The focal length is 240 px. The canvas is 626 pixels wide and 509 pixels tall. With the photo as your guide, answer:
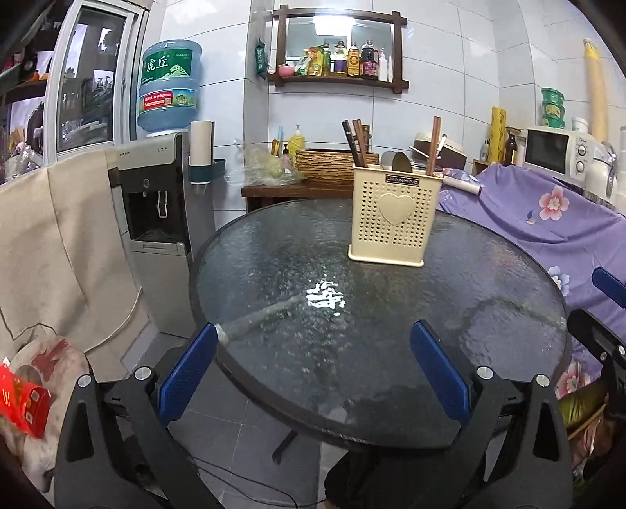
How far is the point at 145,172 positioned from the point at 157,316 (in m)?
0.705

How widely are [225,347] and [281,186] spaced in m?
0.817

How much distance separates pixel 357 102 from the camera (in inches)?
44.95

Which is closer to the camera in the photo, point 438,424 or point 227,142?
point 438,424

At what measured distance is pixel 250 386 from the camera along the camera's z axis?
18.7cm

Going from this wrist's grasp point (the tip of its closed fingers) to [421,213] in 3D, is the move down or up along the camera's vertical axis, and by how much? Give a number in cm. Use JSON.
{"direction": "up", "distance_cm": 9.6}

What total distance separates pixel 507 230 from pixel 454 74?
1.039 m

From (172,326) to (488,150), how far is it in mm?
2038

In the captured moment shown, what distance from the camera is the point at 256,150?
0.952 m

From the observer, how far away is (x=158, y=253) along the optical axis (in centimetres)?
84.2

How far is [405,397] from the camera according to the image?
175 millimetres

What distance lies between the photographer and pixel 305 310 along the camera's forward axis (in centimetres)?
28.9

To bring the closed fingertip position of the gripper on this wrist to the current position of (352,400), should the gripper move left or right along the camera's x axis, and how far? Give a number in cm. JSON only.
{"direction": "right", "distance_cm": 3.4}

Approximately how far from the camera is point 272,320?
0.271m

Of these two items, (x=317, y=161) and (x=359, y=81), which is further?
(x=359, y=81)

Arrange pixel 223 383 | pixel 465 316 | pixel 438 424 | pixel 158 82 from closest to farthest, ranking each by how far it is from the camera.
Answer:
pixel 438 424 < pixel 465 316 < pixel 158 82 < pixel 223 383

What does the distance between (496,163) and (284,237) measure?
1266 mm

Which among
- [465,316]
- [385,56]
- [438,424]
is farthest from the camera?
[385,56]

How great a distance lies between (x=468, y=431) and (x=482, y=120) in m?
1.725

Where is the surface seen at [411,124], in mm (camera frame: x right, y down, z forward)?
(567, -741, 1170)

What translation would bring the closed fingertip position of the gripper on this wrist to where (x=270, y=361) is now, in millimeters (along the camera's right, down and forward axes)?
(-42, 72, 86)

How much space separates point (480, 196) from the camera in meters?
0.805

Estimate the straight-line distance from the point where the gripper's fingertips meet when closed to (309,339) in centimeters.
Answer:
13.0

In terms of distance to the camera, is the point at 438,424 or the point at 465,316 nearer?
the point at 438,424

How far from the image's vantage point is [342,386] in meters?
0.192

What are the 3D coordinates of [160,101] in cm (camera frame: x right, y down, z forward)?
(-55.2, -55.0, 61.6)

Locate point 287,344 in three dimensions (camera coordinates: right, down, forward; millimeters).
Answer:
(-26, 96, 238)
